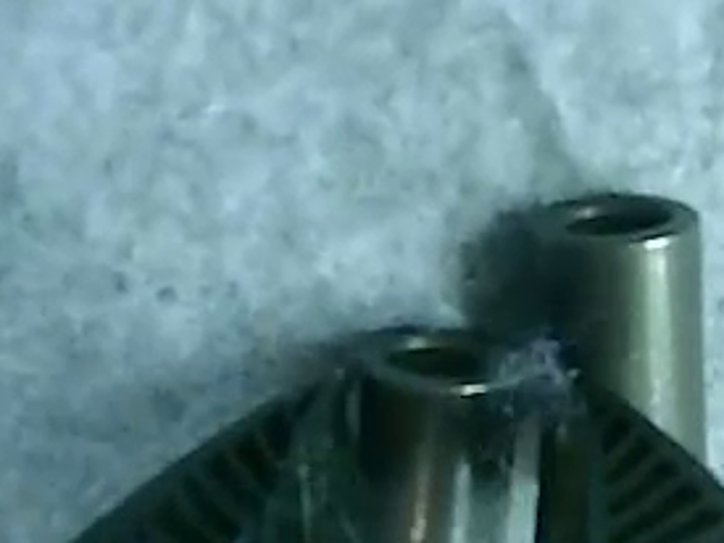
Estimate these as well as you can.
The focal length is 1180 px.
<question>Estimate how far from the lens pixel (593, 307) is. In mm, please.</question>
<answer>119 mm</answer>
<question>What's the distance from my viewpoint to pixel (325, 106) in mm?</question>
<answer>124 mm</answer>
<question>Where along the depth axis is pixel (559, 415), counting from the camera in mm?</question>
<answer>119 mm</answer>
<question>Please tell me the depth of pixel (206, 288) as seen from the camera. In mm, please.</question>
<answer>127 mm</answer>
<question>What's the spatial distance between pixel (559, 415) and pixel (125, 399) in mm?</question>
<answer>46 mm</answer>
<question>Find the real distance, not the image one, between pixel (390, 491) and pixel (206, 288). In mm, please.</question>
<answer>30 mm</answer>
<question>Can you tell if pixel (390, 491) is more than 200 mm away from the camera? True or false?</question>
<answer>false</answer>
